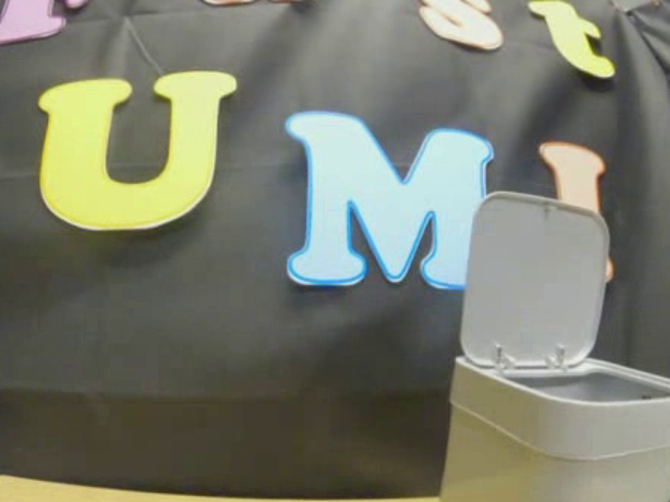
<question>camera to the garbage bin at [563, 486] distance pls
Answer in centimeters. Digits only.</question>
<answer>32.2</answer>
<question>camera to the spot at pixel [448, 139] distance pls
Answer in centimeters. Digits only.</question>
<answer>88.8</answer>
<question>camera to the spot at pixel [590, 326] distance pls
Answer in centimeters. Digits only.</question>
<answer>55.2</answer>
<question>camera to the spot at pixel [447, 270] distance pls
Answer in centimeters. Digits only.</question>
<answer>84.1</answer>
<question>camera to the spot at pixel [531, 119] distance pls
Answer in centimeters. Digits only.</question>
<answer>96.9</answer>
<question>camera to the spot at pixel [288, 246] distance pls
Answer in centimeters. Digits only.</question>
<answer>78.6</answer>
